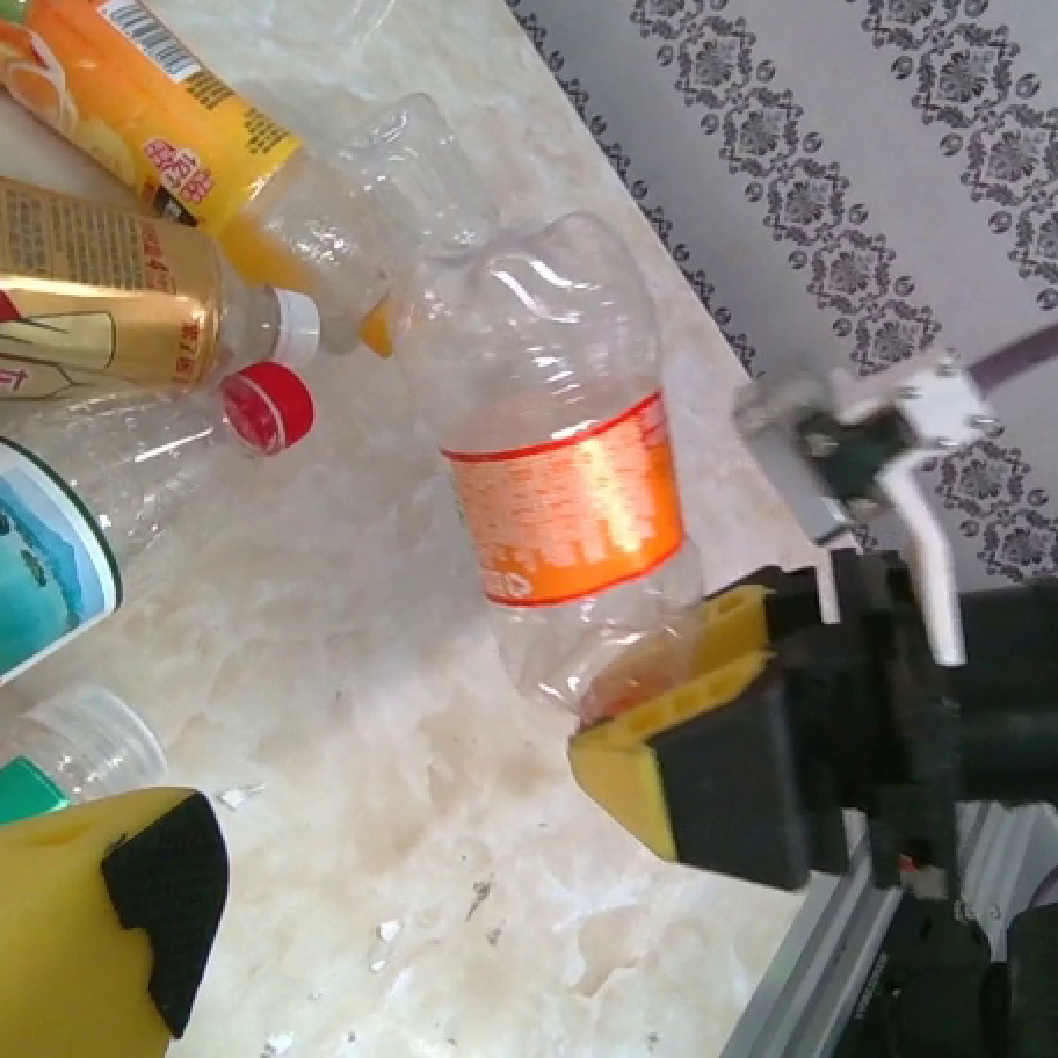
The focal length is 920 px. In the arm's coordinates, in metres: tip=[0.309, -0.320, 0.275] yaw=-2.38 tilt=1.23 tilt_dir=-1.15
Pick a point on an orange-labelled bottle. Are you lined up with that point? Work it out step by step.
Orange-labelled bottle: at (562, 502)
Going straight down, the gripper lands at: (35, 1047)
Error right in the picture ≈ 0.032 m
Error up in the picture ≈ 0.102 m
Picture right, in the arm's axes = (cos(yaw), sin(yaw)) = (cos(-2.38), sin(-2.38)) = (-0.724, -0.690)
Picture up, in the arm's axes = (-sin(yaw), cos(yaw)) = (0.690, -0.724)
Move = error right * picture right + error up * picture up = 0.032 * (-0.724, -0.690) + 0.102 * (0.690, -0.724) = (0.047, -0.096) m
New position = tip + move = (0.309, -0.320) + (0.047, -0.096) = (0.356, -0.416) m
Distance to move = sqrt(0.047^2 + (-0.096)^2) = 0.107 m
Lined up (within 0.02 m)? 0.107 >= 0.02, so no
